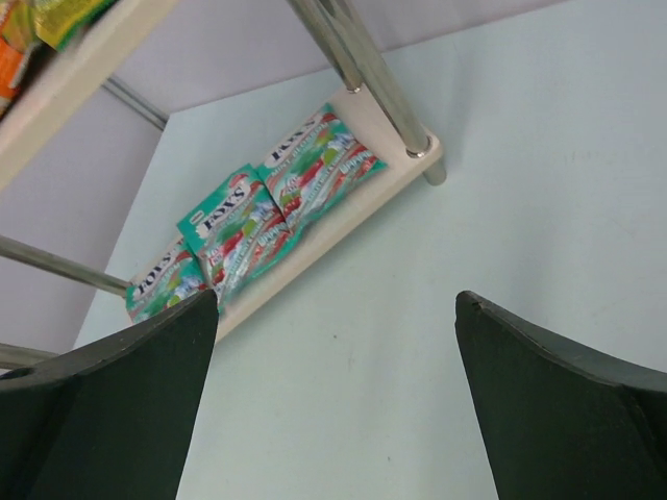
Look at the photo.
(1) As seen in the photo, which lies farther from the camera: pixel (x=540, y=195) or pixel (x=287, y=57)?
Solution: Pixel (x=287, y=57)
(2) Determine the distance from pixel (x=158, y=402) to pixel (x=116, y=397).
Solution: 2.1 centimeters
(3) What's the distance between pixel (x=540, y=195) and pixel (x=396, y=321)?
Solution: 20.2 centimeters
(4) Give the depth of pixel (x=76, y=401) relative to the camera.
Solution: 7.0 centimeters
